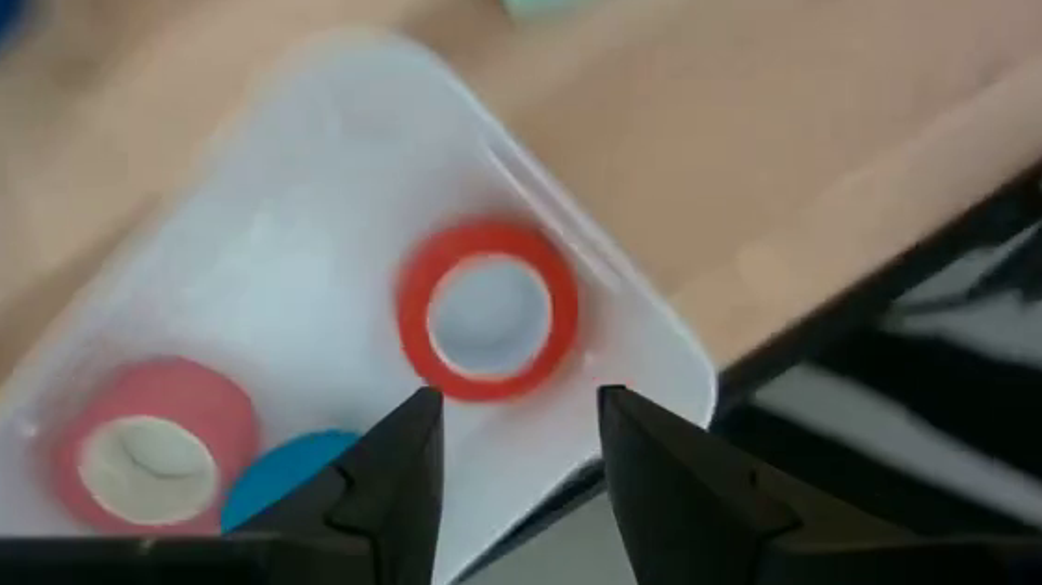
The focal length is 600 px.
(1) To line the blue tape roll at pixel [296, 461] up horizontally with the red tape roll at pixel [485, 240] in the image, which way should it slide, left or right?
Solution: Right.
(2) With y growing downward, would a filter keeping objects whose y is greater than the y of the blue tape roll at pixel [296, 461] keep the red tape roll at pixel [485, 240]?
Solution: No.
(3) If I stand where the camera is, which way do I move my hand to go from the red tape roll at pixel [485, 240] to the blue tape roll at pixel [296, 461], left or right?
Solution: Left.
